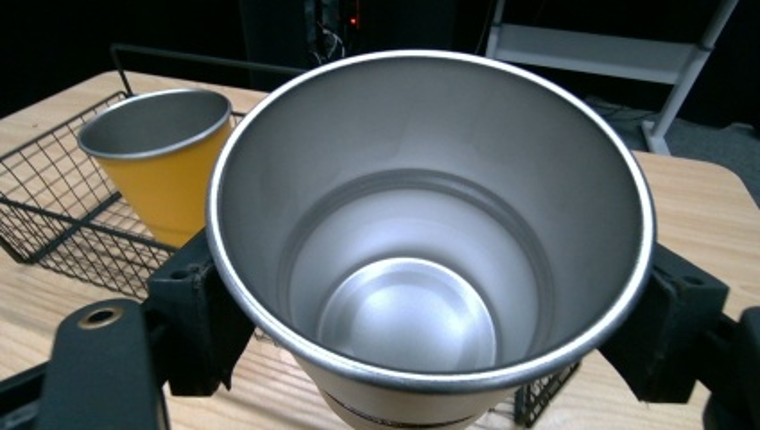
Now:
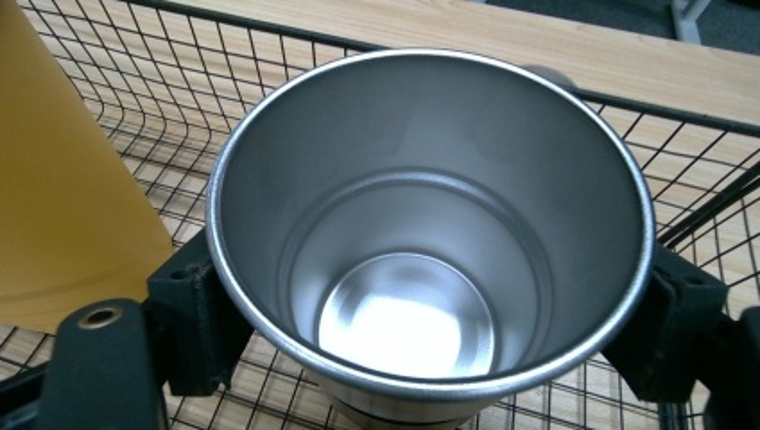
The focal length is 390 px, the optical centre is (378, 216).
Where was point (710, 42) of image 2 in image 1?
[680, 153]
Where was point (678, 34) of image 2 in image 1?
[650, 148]
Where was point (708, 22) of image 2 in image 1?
[677, 138]
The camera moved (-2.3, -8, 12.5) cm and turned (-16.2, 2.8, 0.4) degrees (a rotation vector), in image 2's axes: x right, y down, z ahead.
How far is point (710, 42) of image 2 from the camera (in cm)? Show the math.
In image 1: (680, 153)
Lens distortion: small
With the camera's turn undone = (680, 153) rotated by (16.2, -2.8, -0.4) degrees = (675, 34)
Shift in x = 675 − 710 = -35 px
Pixels from centre = 675 − 378 = 297 px
Depth = (focal length × move right − pixels from centre × move ahead) / shift = (390 × (-2.3) − 297 × 12.5) / (-35) = (-897 − 3712.5) / (-35) = -4609.5 / (-35) = 131.7 cm
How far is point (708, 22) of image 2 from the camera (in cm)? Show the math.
In image 1: (677, 138)
Lens distortion: small
With the camera's turn undone = (677, 138) rotated by (16.2, -2.8, -0.4) degrees = (675, 16)
Shift in x = 675 − 708 = -33 px
Pixels from centre = 675 − 378 = 297 px
Depth = (focal length × move right − pixels from centre × move ahead) / shift = (390 × (-2.3) − 297 × 12.5) / (-33) = (-897 − 3712.5) / (-33) = -4609.5 / (-33) = 139.7 cm
